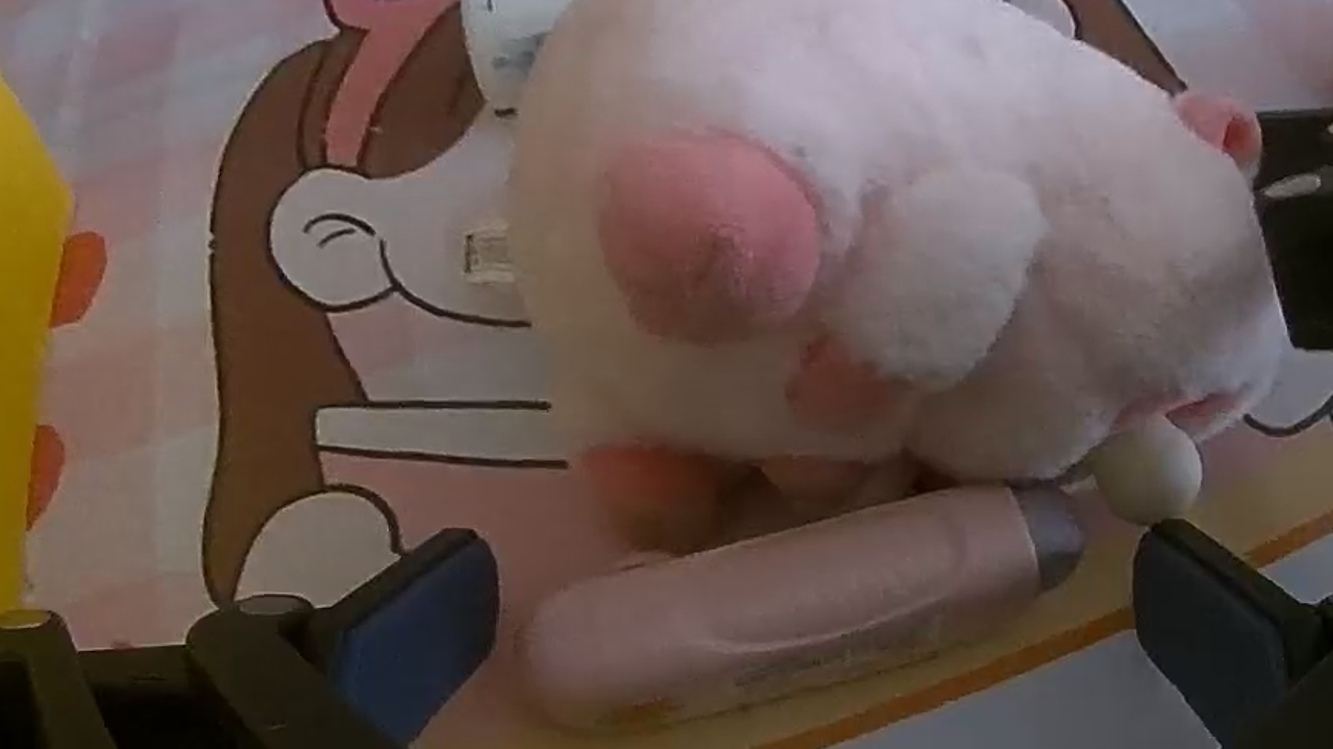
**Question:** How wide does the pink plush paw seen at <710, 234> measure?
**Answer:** approx. 0.9 inches

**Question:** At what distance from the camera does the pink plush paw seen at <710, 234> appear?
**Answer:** approx. 4.3 inches

